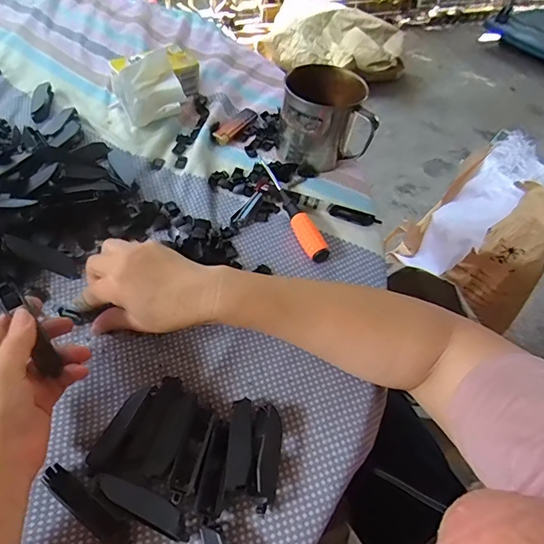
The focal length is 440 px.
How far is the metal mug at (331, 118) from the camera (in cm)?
52.2
